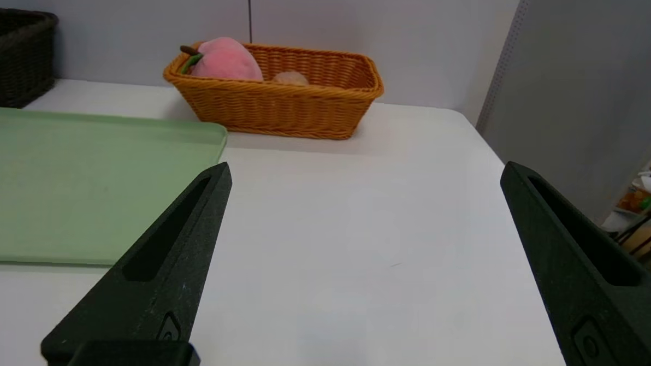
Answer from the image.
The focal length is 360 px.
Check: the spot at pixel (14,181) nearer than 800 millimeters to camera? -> yes
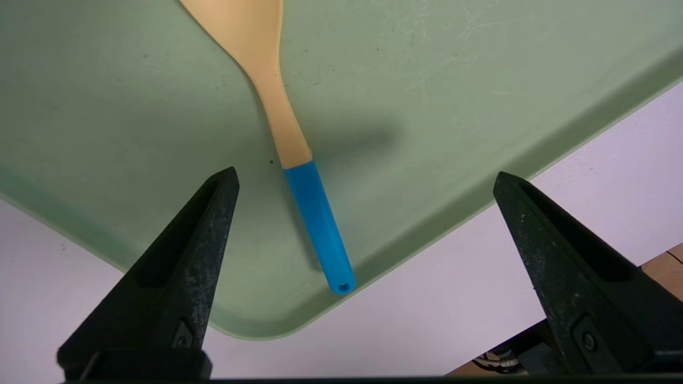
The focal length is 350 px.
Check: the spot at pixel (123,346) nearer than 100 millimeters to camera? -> yes
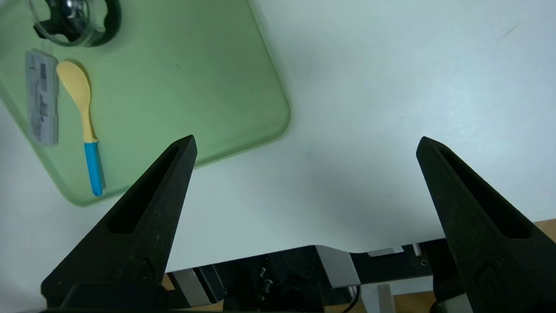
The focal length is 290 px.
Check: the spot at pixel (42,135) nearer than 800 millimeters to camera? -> yes
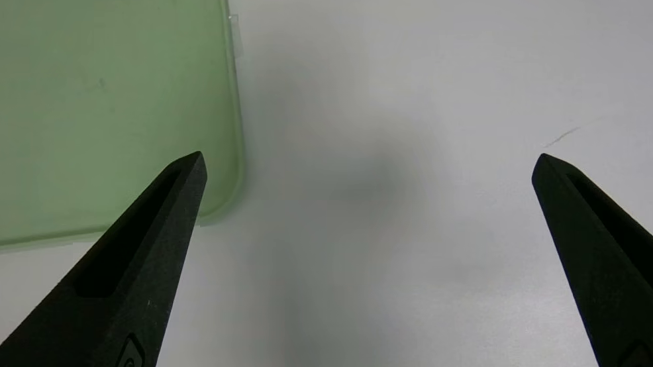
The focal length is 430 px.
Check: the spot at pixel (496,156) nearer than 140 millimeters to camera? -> no
